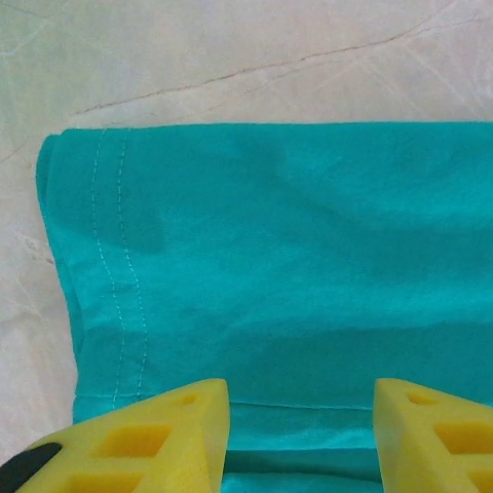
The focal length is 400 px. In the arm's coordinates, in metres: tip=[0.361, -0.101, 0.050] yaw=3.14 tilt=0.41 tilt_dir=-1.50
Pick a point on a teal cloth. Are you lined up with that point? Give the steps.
Teal cloth: pixel (297, 262)
Spot straight below the gripper: (302, 365)
Gap right in the image ≈ -0.001 m
Gap up in the image ≈ 0.030 m
Image right, in the arm's axes = (cos(yaw), sin(yaw)) = (cos(3.14), sin(3.14)) = (-1.000, 0.002)
Image up, in the arm's axes = (-sin(yaw), cos(yaw)) = (-0.002, -1.000)
Move = gap right × image right + gap up × image up = -0.001 × (-1.000, 0.002) + 0.030 × (-0.002, -1.000) = (0.001, -0.030) m
Target = tip + move = (0.361, -0.101) + (0.001, -0.030) = (0.362, -0.131) m
Distance to move = √(0.001² + (-0.030)²) = 0.030 m
Lined up (within 0.02 m)? 0.030 ≥ 0.02, so no
